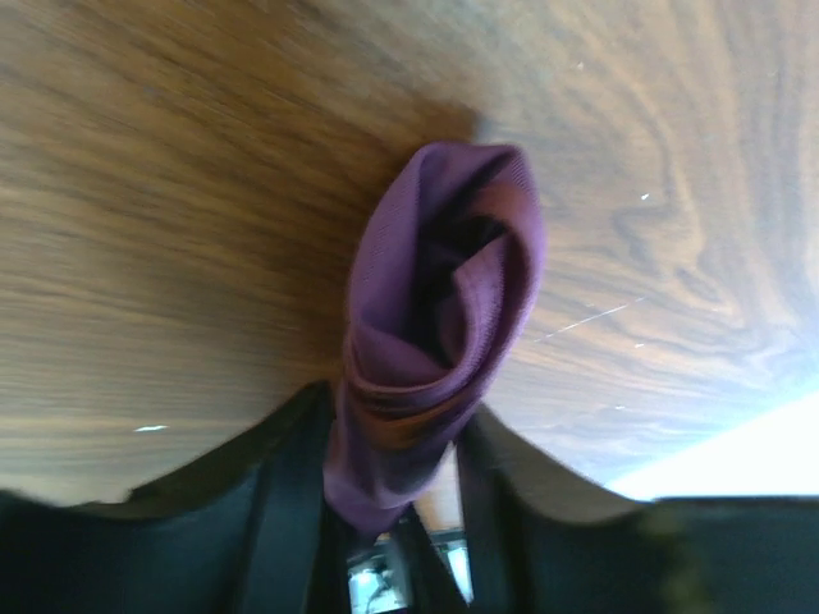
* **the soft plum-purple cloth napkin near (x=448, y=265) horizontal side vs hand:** Right.
